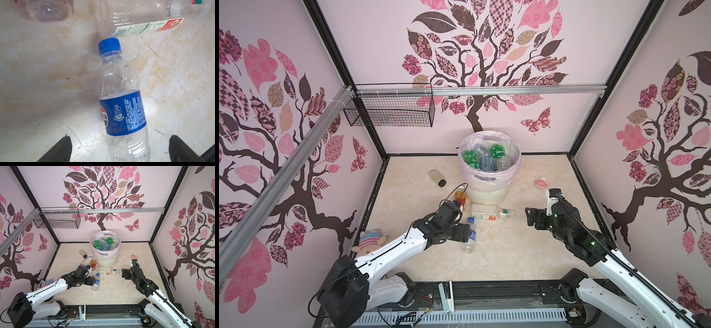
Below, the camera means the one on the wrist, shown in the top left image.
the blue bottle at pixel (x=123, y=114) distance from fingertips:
4 cm
